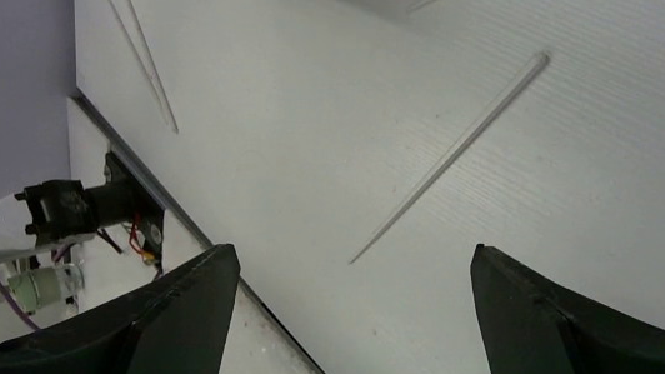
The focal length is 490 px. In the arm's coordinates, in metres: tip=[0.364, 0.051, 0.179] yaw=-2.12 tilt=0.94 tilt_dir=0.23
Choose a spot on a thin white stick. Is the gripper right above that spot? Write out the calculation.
Thin white stick: pixel (538, 63)
Spot straight below the gripper: (577, 168)
Offset right in the image ≈ -0.025 m
Offset up in the image ≈ 0.056 m
Image right, in the arm's axes = (cos(yaw), sin(yaw)) = (cos(-2.12), sin(-2.12)) = (-0.522, -0.853)
Image up, in the arm's axes = (-sin(yaw), cos(yaw)) = (0.853, -0.522)
Move = offset right × image right + offset up × image up = -0.025 × (-0.522, -0.853) + 0.056 × (0.853, -0.522) = (0.061, -0.008) m
Goal = tip + move = (0.364, 0.051) + (0.061, -0.008) = (0.425, 0.043) m
Length of the move = √(0.061² + (-0.008)²) = 0.062 m
Lined up (within 0.02 m)? 0.062 ≥ 0.02, so no
